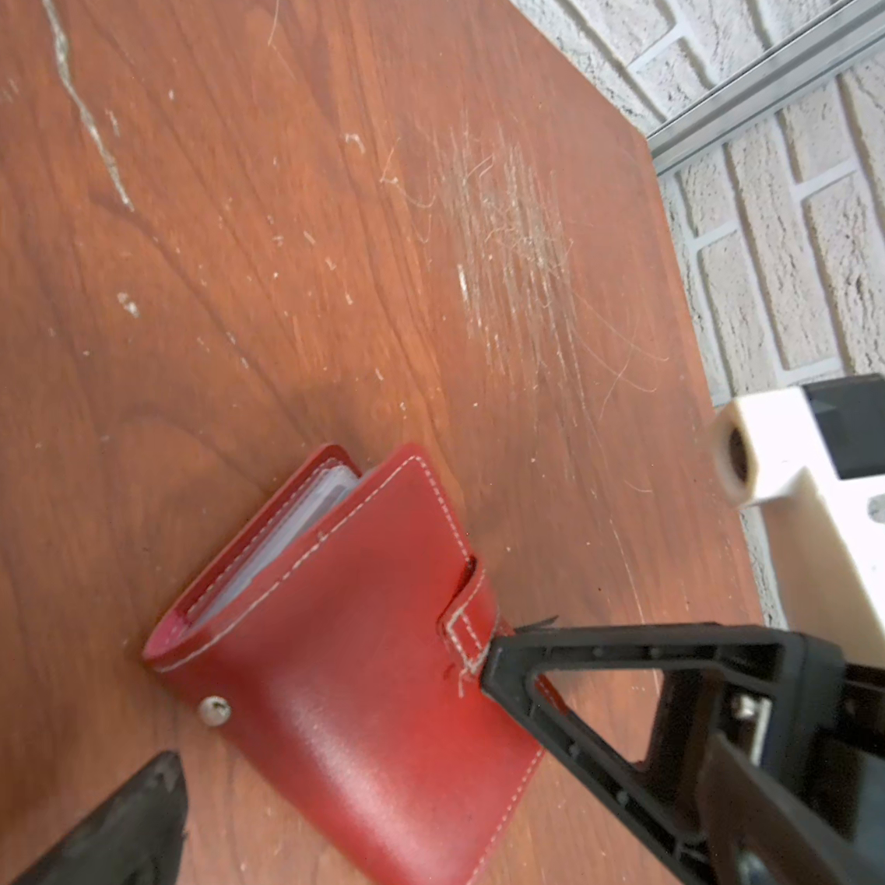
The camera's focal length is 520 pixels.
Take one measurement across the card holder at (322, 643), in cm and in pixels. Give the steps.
True span: about 11.5 cm
Edge pixels: (248, 523), (523, 788)
Span in pixels = sqrt((523 - 248)^2 + (788 - 523)^2) = 382 px
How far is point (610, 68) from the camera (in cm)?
43.7
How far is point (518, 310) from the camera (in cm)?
26.7
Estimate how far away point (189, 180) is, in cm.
14.9
